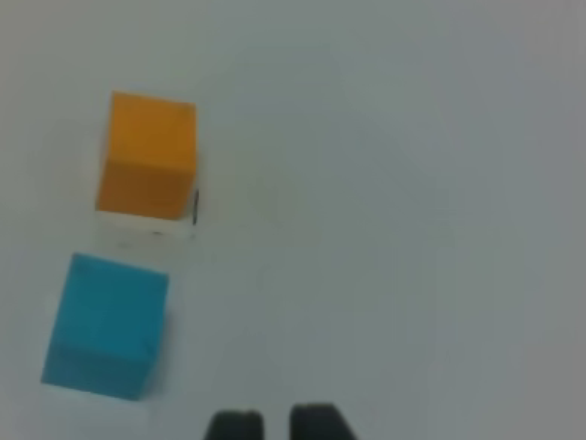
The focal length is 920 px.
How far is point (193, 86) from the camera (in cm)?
50.3
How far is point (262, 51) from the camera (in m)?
0.536
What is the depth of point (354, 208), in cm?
48.4
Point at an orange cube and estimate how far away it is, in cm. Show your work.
Location: (148, 155)
Edge pixels: (143, 218), (160, 98)
Span in pixels = √((160 − 143)² + (218 − 98)²) = 121 px
Real span ≈ 5.7 cm
Depth = focal length × real span ÷ span in pixels = 920 × 5.7 ÷ 121 = 43.3 cm
